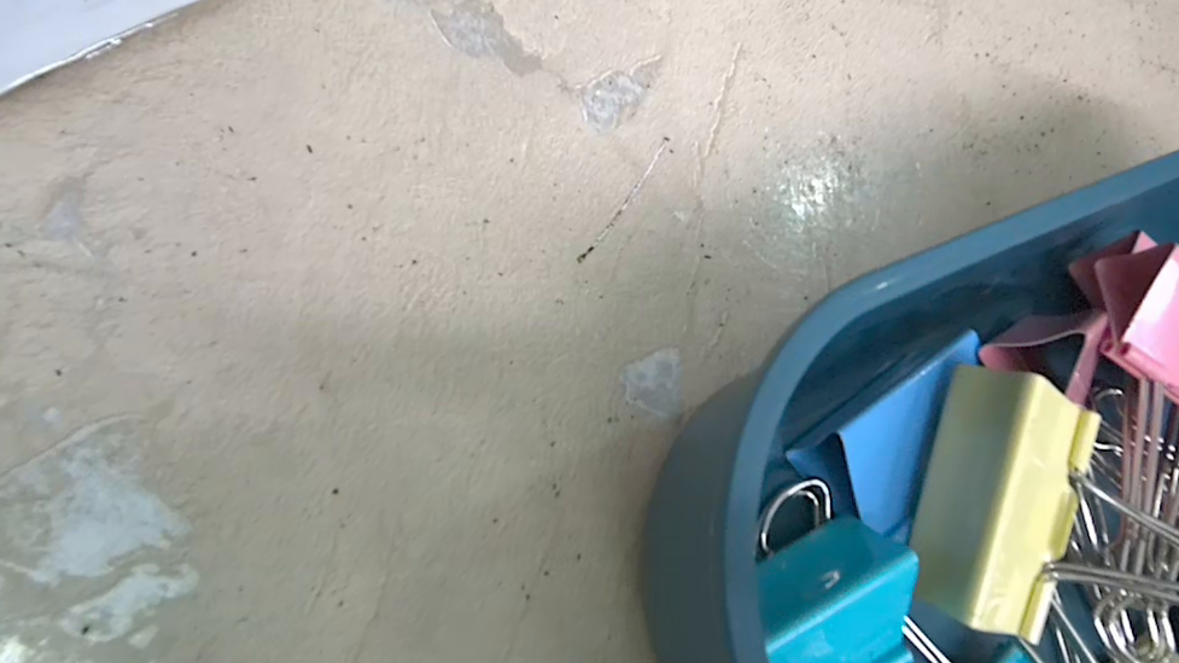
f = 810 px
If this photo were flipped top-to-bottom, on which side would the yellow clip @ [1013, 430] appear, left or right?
right
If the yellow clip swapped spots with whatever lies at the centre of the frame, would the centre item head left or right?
right
